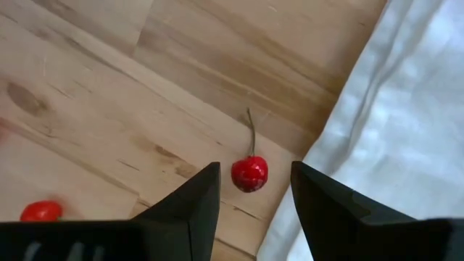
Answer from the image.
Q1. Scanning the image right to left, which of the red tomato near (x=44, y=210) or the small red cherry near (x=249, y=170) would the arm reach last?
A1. The red tomato.

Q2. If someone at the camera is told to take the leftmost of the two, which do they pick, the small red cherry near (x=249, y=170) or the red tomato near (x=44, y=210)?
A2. The red tomato.

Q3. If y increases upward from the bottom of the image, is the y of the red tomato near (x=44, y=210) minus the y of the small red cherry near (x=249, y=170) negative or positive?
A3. Negative.

